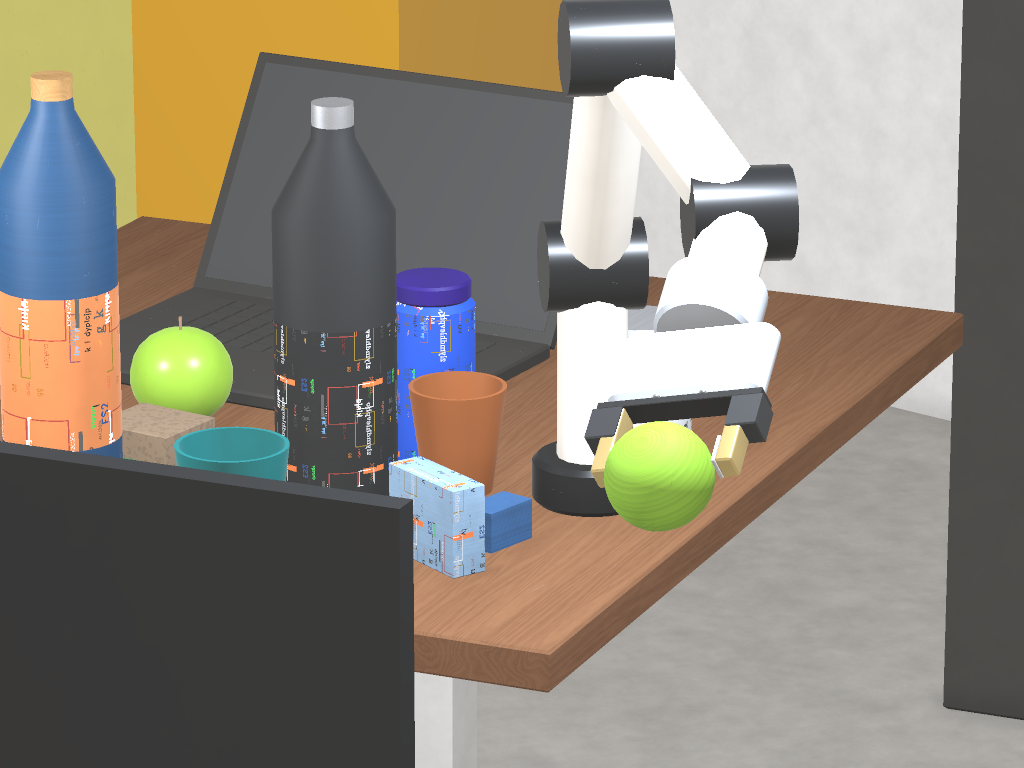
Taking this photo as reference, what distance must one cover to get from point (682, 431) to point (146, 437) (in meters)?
0.562

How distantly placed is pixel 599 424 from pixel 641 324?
1.172 feet

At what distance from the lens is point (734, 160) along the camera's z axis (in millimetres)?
3267

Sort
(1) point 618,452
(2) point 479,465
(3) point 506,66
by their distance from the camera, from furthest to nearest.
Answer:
1. (3) point 506,66
2. (2) point 479,465
3. (1) point 618,452

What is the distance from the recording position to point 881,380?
3.765 meters

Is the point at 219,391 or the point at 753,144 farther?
the point at 753,144

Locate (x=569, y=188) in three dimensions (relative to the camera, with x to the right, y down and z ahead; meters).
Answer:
(0.041, -0.138, 3.359)

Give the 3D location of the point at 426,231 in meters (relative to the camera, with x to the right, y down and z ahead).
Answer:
(-0.070, -0.125, 3.892)

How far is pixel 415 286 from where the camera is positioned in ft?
11.501

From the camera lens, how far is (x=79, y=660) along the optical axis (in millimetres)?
3022

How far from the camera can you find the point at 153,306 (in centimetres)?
391.8

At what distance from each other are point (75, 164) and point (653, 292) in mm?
733

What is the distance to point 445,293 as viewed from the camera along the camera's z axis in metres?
3.503

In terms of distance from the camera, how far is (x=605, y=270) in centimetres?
339.8

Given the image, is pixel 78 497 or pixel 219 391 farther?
pixel 219 391

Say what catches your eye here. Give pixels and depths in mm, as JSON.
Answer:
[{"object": "bottle", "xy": [335, 311], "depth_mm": 3344}, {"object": "cup", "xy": [459, 421], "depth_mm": 3454}]

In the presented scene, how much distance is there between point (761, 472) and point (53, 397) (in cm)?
52.9

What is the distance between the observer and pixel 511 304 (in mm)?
3839
